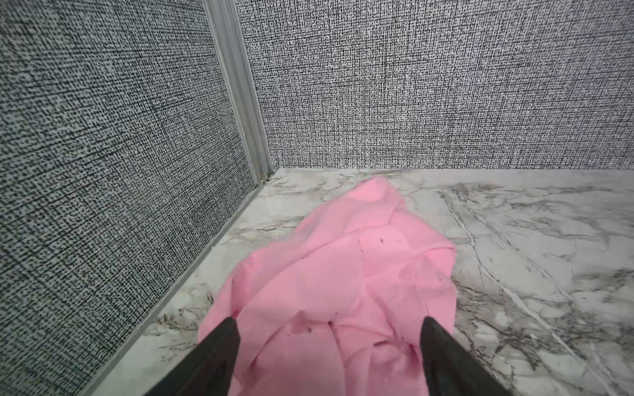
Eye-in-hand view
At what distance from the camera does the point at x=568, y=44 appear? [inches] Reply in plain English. Roughly 13.7 inches from the viewpoint.
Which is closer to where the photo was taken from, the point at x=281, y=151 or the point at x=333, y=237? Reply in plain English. The point at x=333, y=237 is nearer.
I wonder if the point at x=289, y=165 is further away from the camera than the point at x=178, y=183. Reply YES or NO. YES
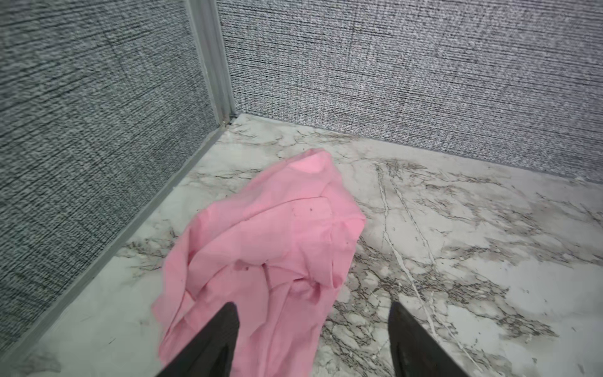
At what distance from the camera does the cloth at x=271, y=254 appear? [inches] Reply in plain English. Roughly 9.2 inches from the viewpoint.
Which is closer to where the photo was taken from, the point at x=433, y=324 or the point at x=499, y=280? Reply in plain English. The point at x=433, y=324 is nearer.
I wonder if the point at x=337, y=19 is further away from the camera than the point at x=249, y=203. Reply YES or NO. YES
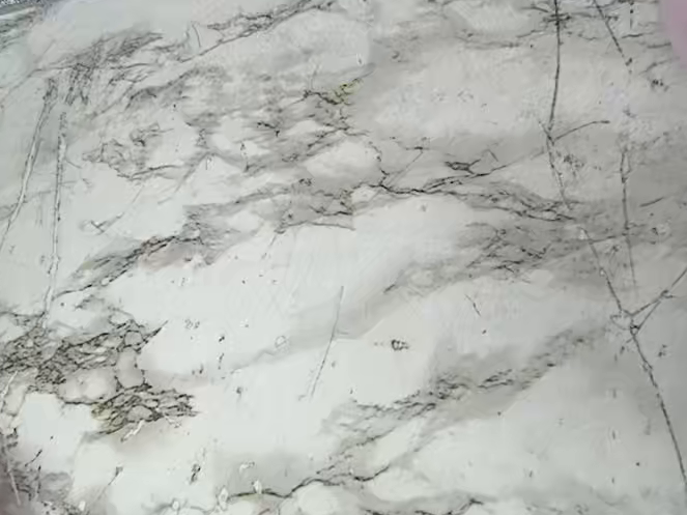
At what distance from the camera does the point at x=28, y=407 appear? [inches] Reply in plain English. Roughly 15.9 inches from the viewpoint.
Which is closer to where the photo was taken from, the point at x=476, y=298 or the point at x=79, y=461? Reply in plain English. The point at x=476, y=298 is nearer.
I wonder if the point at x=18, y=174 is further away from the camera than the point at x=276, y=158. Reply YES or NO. YES
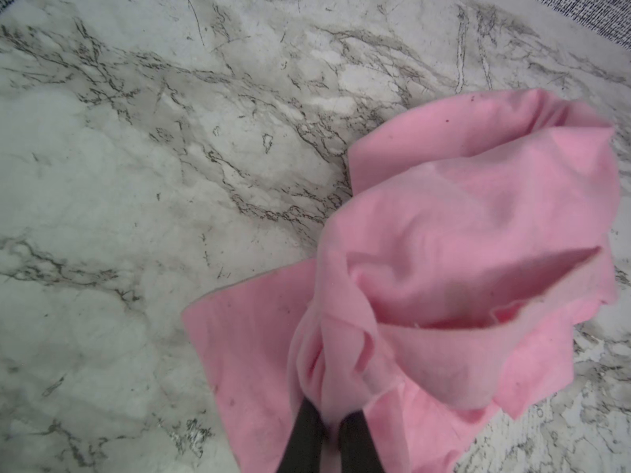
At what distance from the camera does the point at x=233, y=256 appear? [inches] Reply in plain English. Roughly 7.0 inches from the viewpoint.
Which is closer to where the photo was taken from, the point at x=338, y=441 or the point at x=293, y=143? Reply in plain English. The point at x=338, y=441 is nearer.
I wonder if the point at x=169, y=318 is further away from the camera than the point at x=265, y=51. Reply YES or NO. NO
